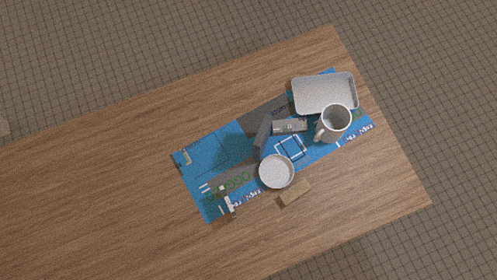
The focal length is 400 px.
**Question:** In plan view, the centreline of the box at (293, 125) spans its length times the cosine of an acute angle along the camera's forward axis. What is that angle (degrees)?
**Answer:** 86

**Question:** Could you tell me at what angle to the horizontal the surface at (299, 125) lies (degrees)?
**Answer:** 0

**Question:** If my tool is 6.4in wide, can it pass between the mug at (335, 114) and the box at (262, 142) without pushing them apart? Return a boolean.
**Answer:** false

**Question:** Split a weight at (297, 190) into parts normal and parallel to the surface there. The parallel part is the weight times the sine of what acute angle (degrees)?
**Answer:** 1

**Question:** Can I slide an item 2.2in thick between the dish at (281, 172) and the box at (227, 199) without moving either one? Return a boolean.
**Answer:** true

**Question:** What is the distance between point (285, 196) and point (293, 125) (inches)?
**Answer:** 7.7

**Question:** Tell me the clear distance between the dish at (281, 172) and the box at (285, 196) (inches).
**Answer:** 0.4

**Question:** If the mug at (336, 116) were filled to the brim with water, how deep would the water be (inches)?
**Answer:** 4.0

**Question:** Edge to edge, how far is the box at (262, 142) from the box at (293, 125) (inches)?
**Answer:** 0.3

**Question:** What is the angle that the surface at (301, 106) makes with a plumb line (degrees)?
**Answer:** 90

